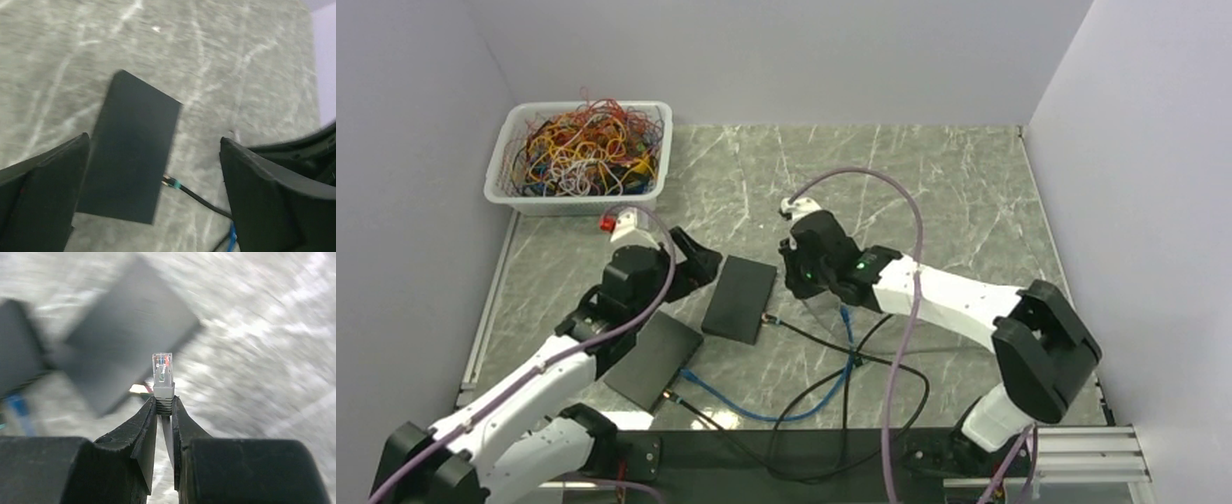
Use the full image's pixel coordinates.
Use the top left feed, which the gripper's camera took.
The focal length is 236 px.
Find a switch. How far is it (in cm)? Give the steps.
Position in the image: (132, 154)
Edge pixels: (112, 217), (145, 82)
Span in pixels = √((145 − 112)² + (217 − 82)²) = 139 px
True span ≈ 15.6 cm
Distance = focal length × true span / span in pixels = 236 × 15.6 / 139 = 26.5 cm
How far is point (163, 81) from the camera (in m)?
0.341
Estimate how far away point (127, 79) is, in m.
0.275
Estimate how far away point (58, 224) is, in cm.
10.7
